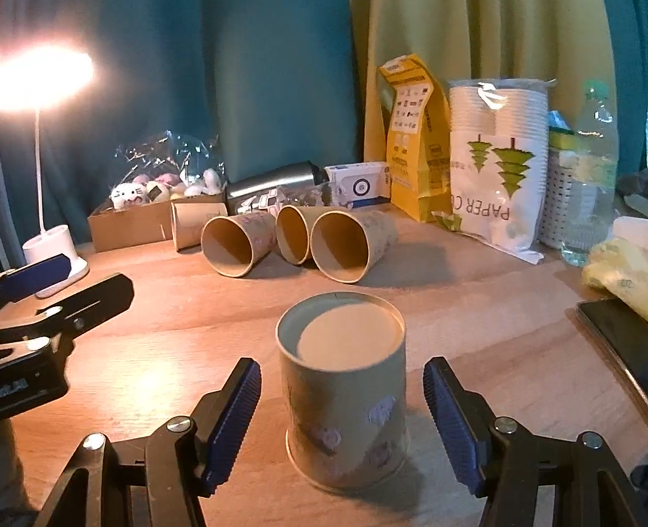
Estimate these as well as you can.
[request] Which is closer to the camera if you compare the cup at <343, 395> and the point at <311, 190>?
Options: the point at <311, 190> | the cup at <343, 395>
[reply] the cup at <343, 395>
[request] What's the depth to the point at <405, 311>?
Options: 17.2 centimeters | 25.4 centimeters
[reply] 25.4 centimeters
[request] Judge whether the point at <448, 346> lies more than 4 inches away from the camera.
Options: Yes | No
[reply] Yes
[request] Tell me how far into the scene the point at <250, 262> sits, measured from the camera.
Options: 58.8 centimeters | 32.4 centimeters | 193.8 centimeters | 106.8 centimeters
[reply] 32.4 centimeters
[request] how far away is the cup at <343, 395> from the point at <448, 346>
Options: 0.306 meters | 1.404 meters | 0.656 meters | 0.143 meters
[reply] 0.143 meters
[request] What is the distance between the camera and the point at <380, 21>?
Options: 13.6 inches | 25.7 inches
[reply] 13.6 inches
